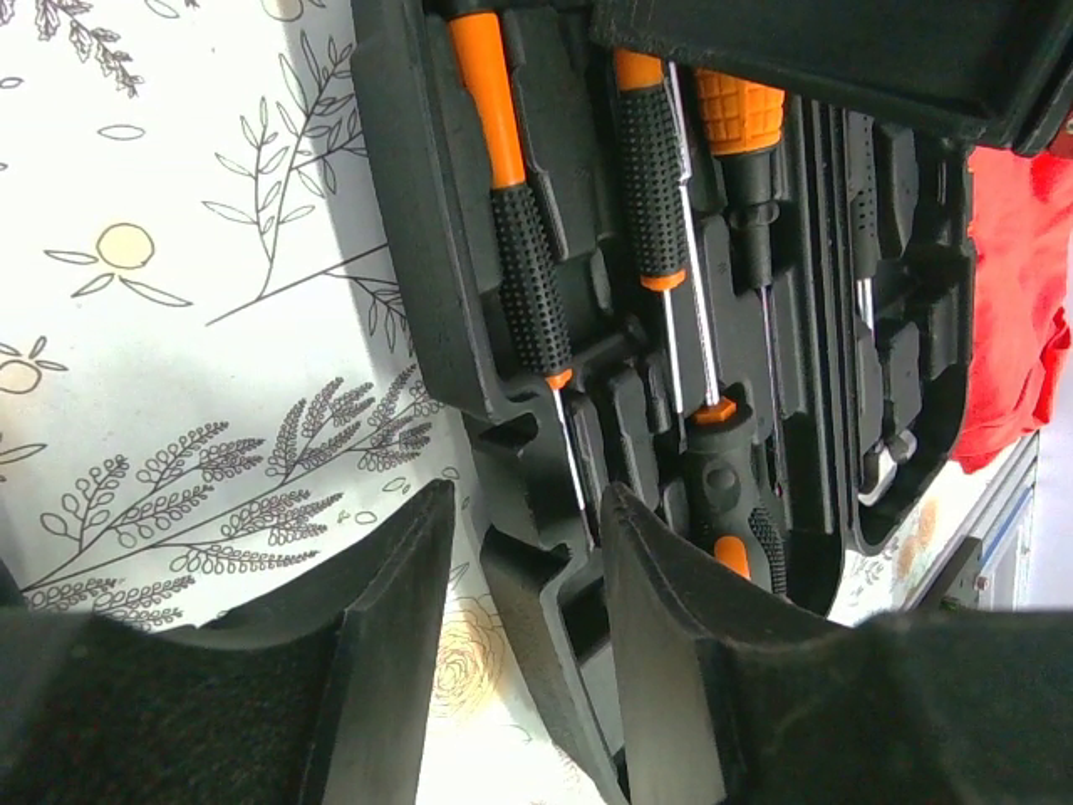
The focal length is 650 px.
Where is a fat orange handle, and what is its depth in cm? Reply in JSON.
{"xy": [740, 109], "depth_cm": 18.0}
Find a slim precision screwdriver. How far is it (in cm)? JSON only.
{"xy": [530, 297], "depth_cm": 14.2}
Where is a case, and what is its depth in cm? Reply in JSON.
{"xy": [869, 193], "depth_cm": 25.4}
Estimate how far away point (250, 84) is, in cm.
12.2
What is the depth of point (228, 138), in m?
0.121
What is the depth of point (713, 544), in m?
0.206
